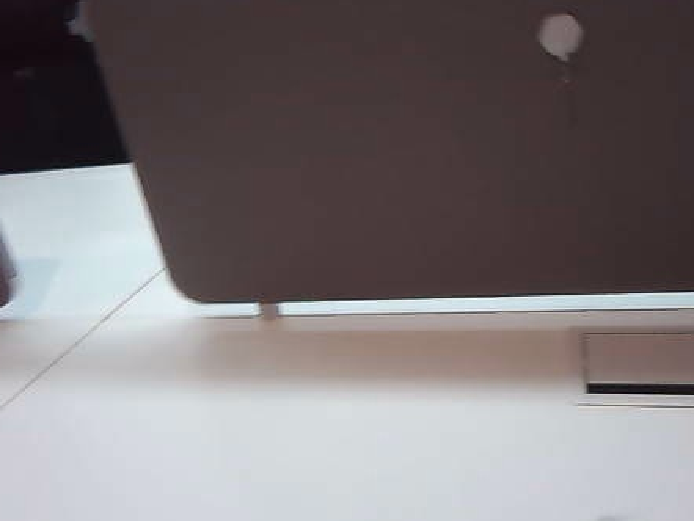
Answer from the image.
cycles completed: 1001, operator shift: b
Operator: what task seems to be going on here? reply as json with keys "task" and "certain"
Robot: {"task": "unclear, no object is being handled in view", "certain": false}
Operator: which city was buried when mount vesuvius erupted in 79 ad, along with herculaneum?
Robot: pompeii was buried in that eruption.
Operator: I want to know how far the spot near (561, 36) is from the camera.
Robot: about 56.1 centimetres
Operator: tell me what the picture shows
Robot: a big dark brownish panel with a rounded corner and a small pale round spot sits in front of a white surface with thin seams and a rectangular recess.
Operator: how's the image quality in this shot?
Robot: a bit blurry and soft
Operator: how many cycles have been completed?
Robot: 1001 cycles
